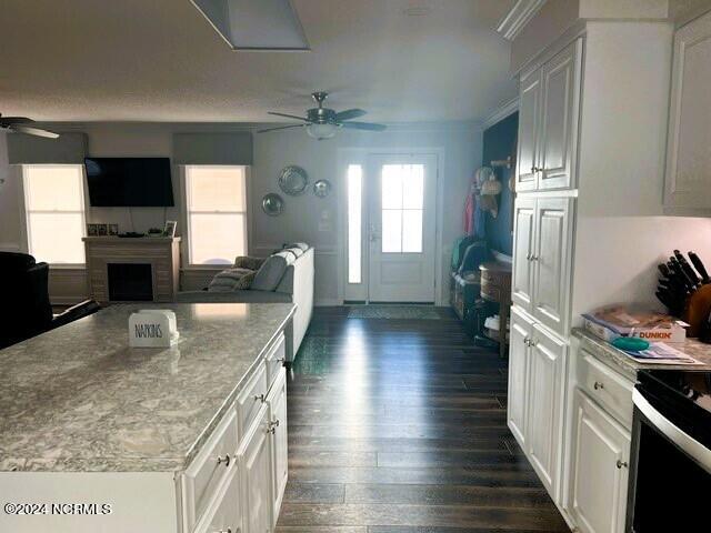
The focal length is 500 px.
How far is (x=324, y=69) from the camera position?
3.93 meters

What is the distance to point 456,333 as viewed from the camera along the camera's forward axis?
219 inches

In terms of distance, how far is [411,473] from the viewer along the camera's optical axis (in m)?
2.70

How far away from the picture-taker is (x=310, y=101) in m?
5.21

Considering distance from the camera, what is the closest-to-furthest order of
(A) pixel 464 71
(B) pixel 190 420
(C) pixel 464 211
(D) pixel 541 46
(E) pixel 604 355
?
(B) pixel 190 420 → (E) pixel 604 355 → (D) pixel 541 46 → (A) pixel 464 71 → (C) pixel 464 211

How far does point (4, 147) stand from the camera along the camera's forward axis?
6930mm

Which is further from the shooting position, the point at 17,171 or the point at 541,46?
the point at 17,171

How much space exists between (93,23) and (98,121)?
4.26 meters

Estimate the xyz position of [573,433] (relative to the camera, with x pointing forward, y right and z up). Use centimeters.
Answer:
(217, 95, -73)

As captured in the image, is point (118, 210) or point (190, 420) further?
point (118, 210)

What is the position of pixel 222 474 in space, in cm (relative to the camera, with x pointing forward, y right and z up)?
(130, -34, -54)

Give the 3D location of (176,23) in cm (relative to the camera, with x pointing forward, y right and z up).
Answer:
(293, -105, 142)

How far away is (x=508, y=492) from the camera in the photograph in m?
2.51

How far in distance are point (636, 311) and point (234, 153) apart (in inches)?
225

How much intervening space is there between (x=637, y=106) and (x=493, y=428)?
207cm

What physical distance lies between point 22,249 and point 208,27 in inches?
225

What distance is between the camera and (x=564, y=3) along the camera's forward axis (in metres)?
2.17

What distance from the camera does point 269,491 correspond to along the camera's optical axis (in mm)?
1952

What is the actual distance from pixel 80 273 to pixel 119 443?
693 cm

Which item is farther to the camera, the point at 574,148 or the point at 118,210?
the point at 118,210

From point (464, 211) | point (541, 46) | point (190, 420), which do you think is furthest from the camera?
point (464, 211)

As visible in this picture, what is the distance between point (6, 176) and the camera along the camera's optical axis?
6.99 meters

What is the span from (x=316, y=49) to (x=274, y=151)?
11.9 feet
